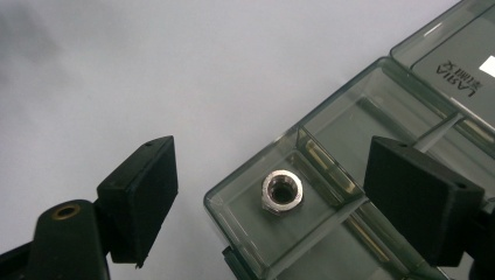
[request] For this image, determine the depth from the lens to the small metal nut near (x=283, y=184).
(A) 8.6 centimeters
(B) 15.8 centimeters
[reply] B
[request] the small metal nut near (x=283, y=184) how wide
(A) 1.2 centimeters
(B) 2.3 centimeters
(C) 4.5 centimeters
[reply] B
